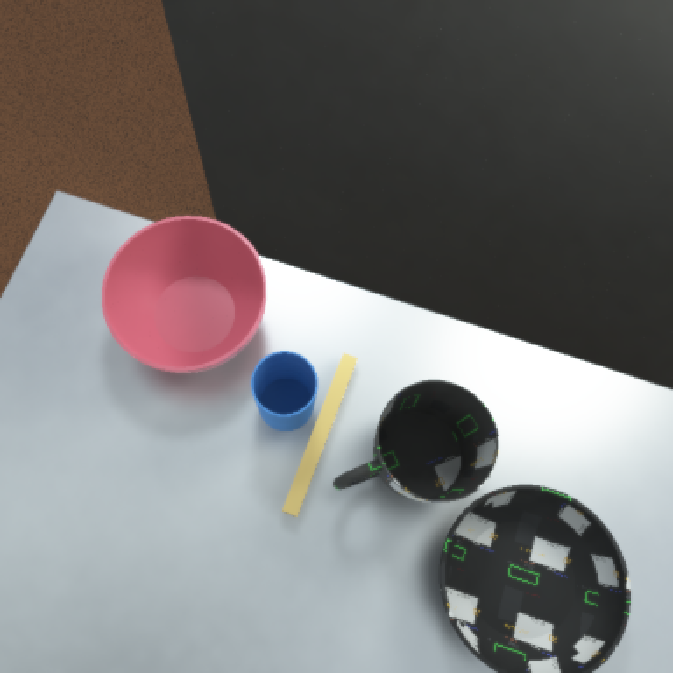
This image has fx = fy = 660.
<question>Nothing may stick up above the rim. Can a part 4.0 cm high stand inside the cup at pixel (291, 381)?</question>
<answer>yes</answer>
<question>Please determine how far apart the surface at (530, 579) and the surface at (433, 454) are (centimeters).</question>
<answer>approx. 13.2 cm</answer>
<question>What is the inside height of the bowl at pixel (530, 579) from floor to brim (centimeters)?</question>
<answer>approx. 3.9 cm</answer>
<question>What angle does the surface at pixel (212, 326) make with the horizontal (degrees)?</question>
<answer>approx. 0 deg</answer>
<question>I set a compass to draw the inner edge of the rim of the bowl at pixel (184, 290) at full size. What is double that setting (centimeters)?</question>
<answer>approx. 14.3 cm</answer>
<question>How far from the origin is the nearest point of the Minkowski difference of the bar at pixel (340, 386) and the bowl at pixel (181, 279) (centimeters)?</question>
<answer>approx. 8.4 cm</answer>
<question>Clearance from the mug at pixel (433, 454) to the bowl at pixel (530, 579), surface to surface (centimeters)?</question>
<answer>approx. 1.3 cm</answer>
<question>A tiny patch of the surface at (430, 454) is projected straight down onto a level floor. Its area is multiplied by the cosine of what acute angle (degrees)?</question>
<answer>approx. 0 deg</answer>
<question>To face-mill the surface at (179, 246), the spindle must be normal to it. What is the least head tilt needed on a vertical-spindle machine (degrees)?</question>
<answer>approx. 61 deg</answer>
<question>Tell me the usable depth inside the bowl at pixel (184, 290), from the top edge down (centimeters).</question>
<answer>approx. 6.2 cm</answer>
